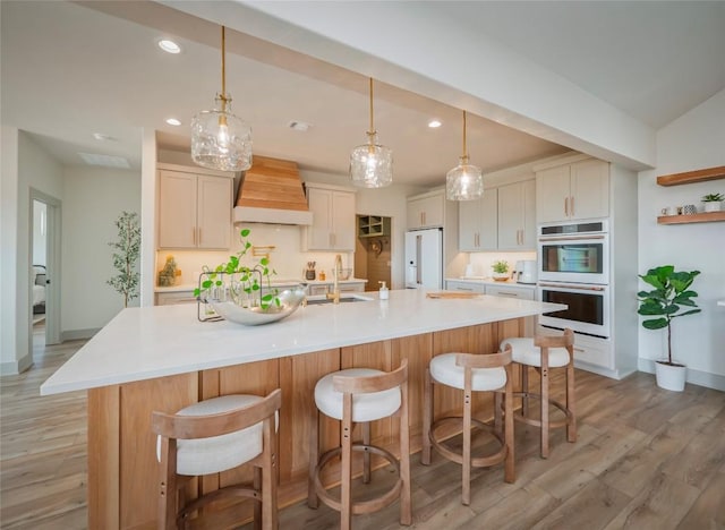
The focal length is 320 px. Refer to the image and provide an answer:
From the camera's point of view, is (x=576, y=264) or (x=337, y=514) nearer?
(x=337, y=514)

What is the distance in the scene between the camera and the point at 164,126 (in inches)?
129

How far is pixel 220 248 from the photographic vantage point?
4.13m

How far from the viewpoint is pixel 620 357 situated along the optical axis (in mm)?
3400

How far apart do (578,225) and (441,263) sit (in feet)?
6.72

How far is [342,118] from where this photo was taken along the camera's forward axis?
10.2 feet

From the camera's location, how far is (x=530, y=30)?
79.2 inches

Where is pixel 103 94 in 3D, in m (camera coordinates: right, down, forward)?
(-2.11, -1.39, 2.61)

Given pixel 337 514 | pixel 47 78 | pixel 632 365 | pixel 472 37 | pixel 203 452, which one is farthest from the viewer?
pixel 632 365

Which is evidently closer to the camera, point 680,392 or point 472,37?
point 472,37

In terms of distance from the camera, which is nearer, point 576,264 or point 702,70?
point 702,70

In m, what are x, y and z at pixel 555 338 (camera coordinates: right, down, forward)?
(1.26, 0.48, 2.08)

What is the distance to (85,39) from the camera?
1.94 m

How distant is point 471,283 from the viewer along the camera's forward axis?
478cm

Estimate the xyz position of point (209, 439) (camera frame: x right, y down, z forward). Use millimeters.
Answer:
(-551, 628, 1146)

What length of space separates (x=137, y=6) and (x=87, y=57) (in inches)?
32.9

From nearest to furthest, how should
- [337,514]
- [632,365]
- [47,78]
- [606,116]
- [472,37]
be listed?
[337,514] < [472,37] < [47,78] < [606,116] < [632,365]

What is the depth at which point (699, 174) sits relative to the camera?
120 inches

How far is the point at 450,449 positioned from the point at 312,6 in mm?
2625

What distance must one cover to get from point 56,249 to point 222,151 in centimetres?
438

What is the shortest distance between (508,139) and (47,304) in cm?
650

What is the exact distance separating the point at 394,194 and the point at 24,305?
5.27m

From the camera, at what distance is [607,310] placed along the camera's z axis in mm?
3342
